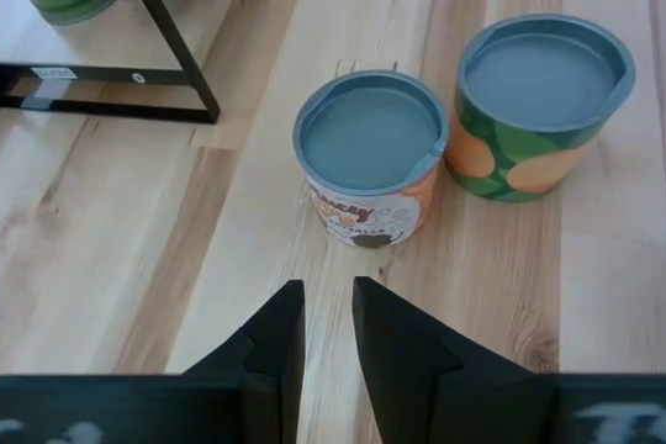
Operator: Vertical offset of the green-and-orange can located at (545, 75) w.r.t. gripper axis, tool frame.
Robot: 5.8 cm up
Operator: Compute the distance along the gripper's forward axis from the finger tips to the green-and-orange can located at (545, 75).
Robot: roughly 8.6 cm
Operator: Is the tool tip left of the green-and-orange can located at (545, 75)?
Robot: yep
